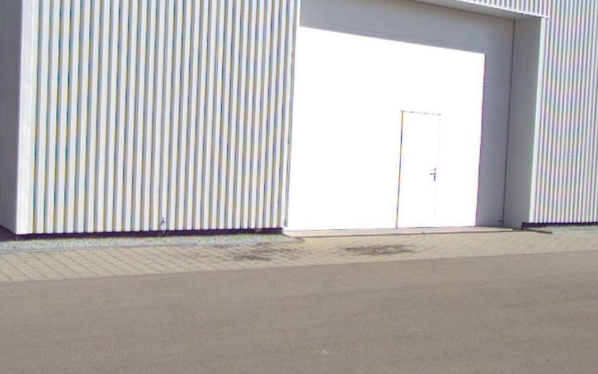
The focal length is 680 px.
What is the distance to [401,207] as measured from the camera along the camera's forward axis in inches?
562

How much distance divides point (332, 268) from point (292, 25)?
4.76 metres

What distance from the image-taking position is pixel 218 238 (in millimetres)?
10232

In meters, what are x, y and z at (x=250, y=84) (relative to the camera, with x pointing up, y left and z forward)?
(1.62, 0.82, 11.10)

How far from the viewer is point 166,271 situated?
25.2ft

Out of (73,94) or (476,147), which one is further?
(476,147)

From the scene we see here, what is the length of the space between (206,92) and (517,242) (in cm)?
608

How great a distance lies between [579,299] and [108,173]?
6.22 metres

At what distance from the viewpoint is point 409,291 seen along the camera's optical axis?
797 centimetres

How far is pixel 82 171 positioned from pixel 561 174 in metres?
11.2

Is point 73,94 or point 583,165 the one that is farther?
point 583,165

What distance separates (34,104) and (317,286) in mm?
4539

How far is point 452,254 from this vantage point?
10.9 metres

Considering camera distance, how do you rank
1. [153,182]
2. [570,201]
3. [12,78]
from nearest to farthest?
[12,78] → [153,182] → [570,201]

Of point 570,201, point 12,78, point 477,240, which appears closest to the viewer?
point 12,78

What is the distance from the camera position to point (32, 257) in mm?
7866

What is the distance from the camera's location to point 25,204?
894 centimetres

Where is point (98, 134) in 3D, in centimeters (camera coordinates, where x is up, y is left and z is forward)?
(73, 291, 949)

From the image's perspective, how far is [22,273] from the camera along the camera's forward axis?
7.07m

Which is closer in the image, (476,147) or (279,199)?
(279,199)

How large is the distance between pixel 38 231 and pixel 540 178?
11091mm

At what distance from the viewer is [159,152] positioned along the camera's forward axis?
33.2ft

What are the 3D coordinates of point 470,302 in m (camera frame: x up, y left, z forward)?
(-1.18, -1.79, 7.67)
